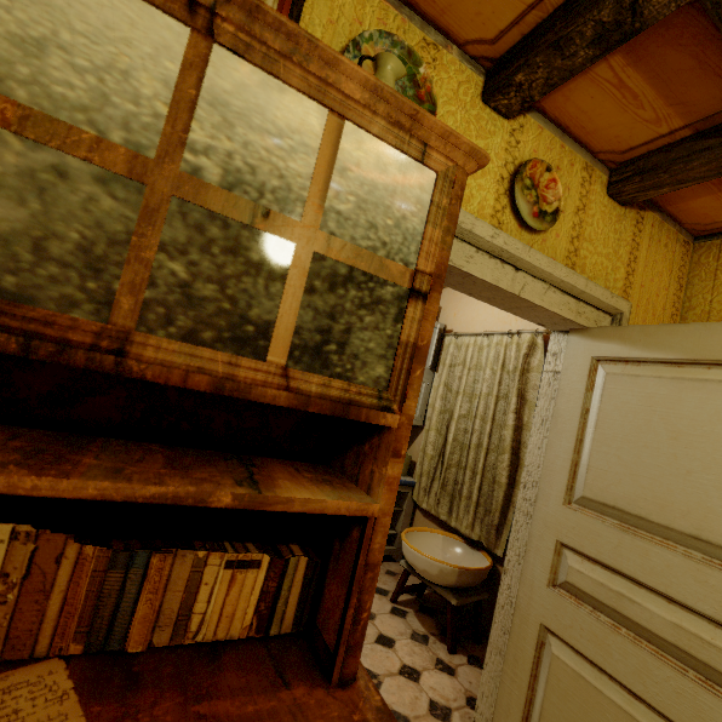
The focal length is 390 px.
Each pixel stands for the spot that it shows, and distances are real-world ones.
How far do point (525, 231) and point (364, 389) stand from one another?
1256 mm

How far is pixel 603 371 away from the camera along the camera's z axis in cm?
172

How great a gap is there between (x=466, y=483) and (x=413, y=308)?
9.10 ft

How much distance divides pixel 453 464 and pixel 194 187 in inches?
127

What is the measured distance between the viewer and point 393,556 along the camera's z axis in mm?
3807

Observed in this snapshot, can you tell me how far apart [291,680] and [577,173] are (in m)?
2.17

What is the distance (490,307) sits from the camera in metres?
3.68

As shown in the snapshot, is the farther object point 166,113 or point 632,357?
point 632,357

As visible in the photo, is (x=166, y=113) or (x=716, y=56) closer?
(x=166, y=113)

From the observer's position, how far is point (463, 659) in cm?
255

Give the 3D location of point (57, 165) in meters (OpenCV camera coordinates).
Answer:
(-0.45, -0.29, 0.59)

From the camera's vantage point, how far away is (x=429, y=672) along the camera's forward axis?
2.35m

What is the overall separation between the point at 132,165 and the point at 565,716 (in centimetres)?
227

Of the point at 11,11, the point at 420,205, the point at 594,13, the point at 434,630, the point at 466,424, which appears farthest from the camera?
the point at 466,424

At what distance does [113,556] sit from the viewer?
792 millimetres

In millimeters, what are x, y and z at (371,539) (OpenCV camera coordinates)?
(24, 394, 852)

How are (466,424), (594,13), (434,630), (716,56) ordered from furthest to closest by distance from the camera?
(466,424), (434,630), (716,56), (594,13)

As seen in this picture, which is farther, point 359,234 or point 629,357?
point 629,357

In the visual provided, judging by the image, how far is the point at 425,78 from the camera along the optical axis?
1.36 m

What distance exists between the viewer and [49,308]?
0.59 m

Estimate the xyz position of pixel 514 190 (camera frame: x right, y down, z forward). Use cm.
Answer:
(65, -72, 162)

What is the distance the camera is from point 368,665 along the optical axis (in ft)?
7.54

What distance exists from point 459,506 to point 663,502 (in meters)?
2.02
